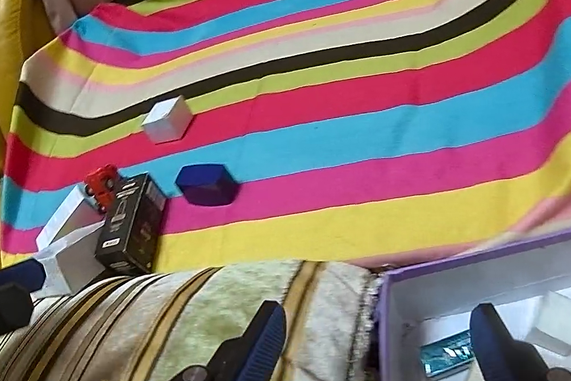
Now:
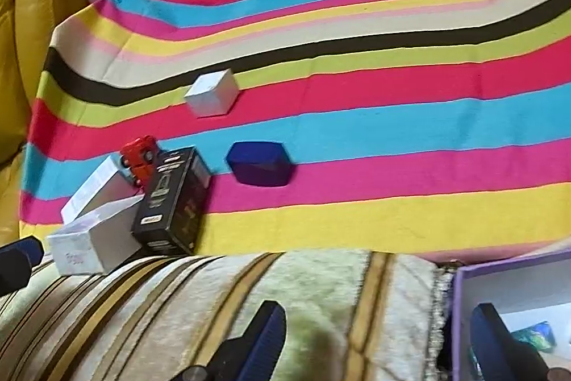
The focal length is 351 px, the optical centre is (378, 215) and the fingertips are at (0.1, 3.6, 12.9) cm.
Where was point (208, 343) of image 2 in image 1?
[150, 349]
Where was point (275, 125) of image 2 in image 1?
[223, 146]
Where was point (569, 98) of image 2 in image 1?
[505, 95]
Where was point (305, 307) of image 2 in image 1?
[232, 314]
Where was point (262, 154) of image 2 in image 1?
[206, 176]
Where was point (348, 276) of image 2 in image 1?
[275, 284]
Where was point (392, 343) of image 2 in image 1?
[313, 345]
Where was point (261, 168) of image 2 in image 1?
[207, 189]
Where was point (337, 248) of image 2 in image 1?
[272, 260]
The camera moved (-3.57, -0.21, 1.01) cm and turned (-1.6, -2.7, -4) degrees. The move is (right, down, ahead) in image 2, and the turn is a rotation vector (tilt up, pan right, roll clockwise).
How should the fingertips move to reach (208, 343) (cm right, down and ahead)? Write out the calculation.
Match in image 1: (150, 349)
Lens distortion: too large to triangulate
Depth ≈ 13.5 cm
Right of the camera ≈ -7.5 cm
Down from the camera ≈ 5.7 cm
Offset = (right, down, depth) − fingertips = (-7.5, 5.7, 13.5) − (0.1, 3.6, 12.9) = (-7.6, 2.1, 0.6) cm
Between the fingers? no
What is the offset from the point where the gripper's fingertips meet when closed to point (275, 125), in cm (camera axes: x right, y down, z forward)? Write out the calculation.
Match in image 1: (223, 146)
Lens distortion: too large to triangulate
Depth ≈ 31.5 cm
Right of the camera ≈ -9.8 cm
Down from the camera ≈ -8.5 cm
Offset = (right, down, depth) − fingertips = (-9.8, -8.5, 31.5) − (0.1, 3.6, 12.9) = (-9.9, -12.1, 18.6) cm
Between the fingers? no
